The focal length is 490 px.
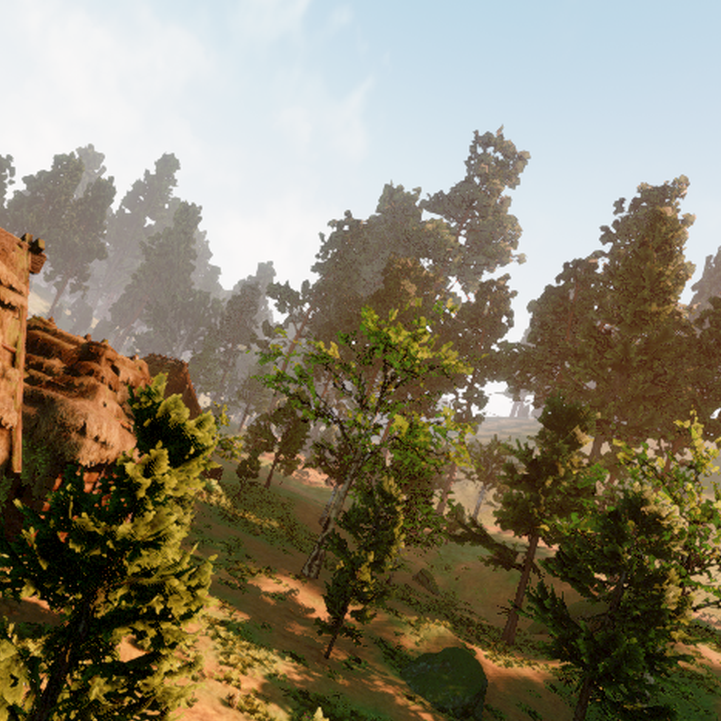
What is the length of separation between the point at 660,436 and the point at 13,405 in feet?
147

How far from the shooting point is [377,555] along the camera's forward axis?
60.2 feet

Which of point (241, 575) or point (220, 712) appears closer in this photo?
point (220, 712)

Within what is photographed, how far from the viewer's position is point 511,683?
19910 mm

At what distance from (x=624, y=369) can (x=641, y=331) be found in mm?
3981

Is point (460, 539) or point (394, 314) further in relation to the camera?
point (460, 539)

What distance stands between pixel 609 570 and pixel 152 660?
14.2 meters

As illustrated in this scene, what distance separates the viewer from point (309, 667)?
14.4 m

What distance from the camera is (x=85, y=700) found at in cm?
490

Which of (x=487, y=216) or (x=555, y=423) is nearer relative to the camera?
(x=555, y=423)

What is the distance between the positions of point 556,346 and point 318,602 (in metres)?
40.5

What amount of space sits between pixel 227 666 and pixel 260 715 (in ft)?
6.72

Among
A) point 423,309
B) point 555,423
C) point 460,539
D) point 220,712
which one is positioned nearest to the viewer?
point 220,712

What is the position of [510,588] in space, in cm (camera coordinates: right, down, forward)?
(998, 1556, 3372)

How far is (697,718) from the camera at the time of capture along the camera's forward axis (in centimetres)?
2053

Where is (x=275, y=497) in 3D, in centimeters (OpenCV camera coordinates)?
(-664, 1067, 3707)

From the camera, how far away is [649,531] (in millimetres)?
15396

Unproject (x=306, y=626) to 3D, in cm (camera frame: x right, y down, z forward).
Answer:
(-206, 996, 1784)

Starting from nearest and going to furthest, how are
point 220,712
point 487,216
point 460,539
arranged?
1. point 220,712
2. point 460,539
3. point 487,216

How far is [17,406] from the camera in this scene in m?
9.56

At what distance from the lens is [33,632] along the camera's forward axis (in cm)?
997

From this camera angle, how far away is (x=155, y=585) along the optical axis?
558 centimetres

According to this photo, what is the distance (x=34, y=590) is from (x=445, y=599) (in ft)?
101
